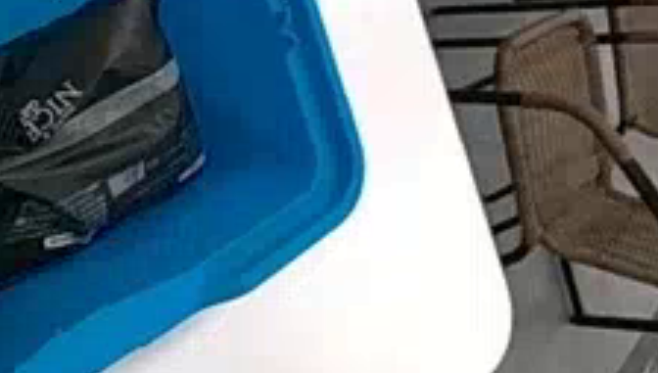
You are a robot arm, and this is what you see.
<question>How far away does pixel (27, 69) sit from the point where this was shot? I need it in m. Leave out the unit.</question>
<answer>0.189</answer>
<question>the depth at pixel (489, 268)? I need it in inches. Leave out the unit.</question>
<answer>17.6</answer>
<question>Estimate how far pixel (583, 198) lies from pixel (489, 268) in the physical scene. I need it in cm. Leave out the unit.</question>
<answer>107.3</answer>
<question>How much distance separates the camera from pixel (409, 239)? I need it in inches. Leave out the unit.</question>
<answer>15.4</answer>
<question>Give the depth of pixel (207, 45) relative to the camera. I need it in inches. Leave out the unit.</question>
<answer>9.6</answer>
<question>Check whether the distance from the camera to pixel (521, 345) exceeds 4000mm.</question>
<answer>nope</answer>
